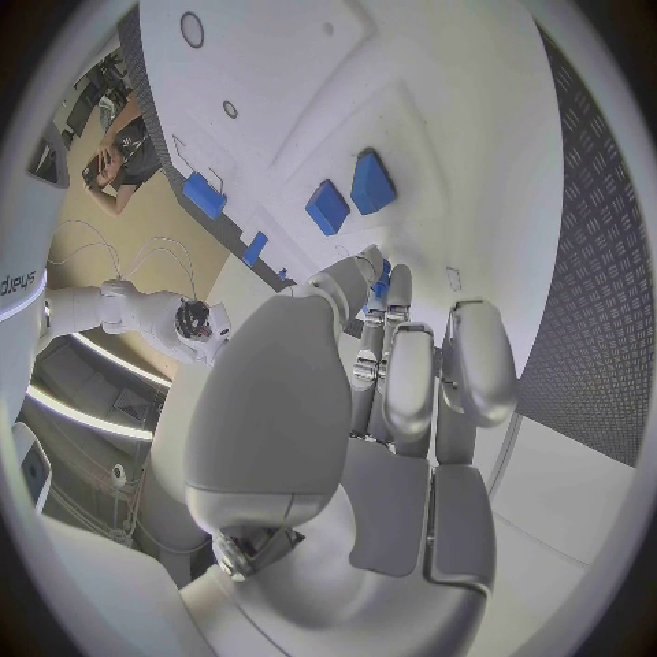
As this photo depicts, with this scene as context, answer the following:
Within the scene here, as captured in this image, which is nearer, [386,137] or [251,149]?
[386,137]

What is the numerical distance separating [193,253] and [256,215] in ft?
5.02

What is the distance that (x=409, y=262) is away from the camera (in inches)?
4.91

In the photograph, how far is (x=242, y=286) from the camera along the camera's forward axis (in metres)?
1.44

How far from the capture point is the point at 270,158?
106 mm

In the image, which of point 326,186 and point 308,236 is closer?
point 326,186

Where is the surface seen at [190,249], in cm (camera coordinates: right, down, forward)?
(-112.7, -51.5, 119.8)

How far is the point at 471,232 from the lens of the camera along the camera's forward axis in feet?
0.24

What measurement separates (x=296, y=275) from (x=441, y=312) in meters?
0.22

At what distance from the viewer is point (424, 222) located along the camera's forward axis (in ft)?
0.30

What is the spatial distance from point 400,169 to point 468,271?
6.8 cm

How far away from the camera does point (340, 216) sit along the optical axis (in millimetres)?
105

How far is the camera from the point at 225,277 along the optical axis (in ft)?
4.86

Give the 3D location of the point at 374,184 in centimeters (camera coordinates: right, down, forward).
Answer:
(1.9, -5.2, 7.2)

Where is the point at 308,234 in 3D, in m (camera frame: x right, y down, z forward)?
(-0.023, -0.077, 0.179)

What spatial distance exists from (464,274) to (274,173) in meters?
0.15

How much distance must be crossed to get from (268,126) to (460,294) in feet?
0.51

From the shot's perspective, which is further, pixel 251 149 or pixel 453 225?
pixel 251 149

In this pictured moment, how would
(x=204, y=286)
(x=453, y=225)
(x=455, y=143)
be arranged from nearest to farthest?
1. (x=455, y=143)
2. (x=453, y=225)
3. (x=204, y=286)

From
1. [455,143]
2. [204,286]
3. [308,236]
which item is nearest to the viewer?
[455,143]

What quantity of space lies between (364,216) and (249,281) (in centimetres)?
153.1

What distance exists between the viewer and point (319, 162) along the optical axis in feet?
0.29

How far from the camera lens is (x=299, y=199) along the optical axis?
133 millimetres
